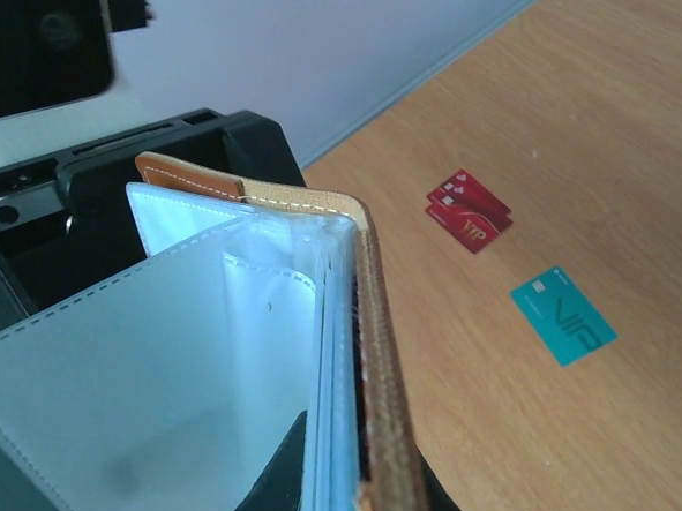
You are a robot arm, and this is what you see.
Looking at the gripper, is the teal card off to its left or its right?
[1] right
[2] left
1
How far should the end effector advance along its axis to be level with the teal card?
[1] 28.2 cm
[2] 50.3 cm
1
